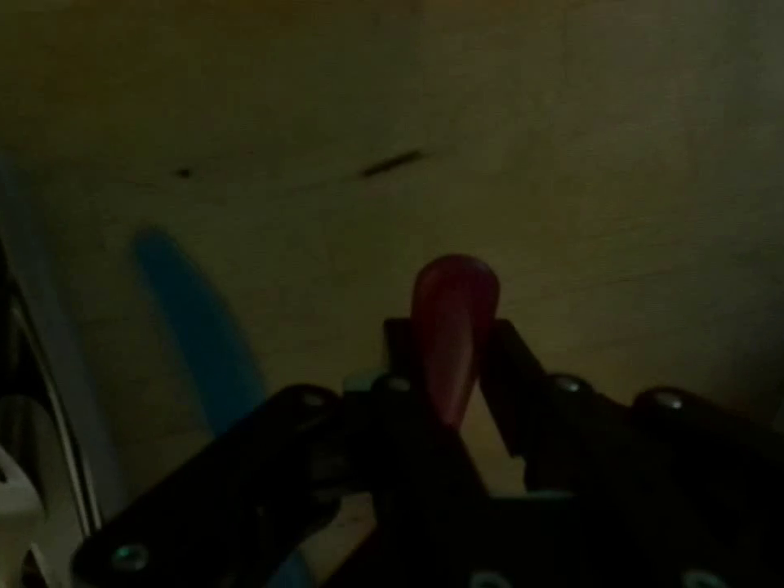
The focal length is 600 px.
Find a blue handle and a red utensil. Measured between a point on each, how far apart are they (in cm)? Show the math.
Blue handle: pixel (193, 327), depth: about 20.5 cm
Red utensil: pixel (450, 360), depth: about 15.4 cm
Offset in the image plane: about 7.9 cm
Depth offset = 20.5 - 15.4 = 5.1 cm
Total distance = sqrt(offset in the image plane^2 + depth offset^2) = sqrt(7.9^2 + 5.1^2) = 9.4 cm
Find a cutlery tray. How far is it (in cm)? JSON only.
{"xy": [62, 352], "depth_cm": 15.8}
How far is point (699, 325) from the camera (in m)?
0.228
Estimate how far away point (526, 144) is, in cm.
19.8
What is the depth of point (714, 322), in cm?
22.8
